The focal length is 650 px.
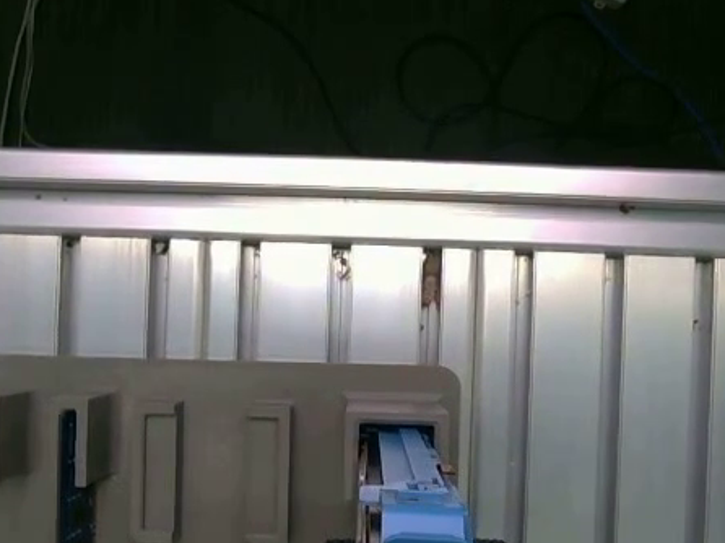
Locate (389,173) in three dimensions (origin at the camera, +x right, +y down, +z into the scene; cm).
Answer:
(1.2, -4.3, 28.7)

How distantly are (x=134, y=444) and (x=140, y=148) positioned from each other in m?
0.995

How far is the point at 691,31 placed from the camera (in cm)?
114.4

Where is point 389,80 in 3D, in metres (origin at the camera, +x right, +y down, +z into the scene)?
(0.047, -0.331, 1.149)

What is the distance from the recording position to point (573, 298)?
0.927 ft

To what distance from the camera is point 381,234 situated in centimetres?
28.5

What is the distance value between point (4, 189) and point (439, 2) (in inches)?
39.81

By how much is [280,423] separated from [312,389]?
0.020m

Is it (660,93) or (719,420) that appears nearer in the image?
(719,420)

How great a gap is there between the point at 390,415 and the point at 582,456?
0.100m

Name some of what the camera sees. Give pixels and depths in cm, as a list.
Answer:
- blue memory stick [69, 538]: 24.9 cm

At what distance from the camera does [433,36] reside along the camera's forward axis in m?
1.152

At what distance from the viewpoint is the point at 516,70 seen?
3.755 feet

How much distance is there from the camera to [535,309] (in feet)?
0.925

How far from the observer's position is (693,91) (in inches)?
44.75

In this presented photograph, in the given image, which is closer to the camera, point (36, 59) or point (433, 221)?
point (433, 221)

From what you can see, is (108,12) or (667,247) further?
(108,12)

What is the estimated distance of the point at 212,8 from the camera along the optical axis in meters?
1.167
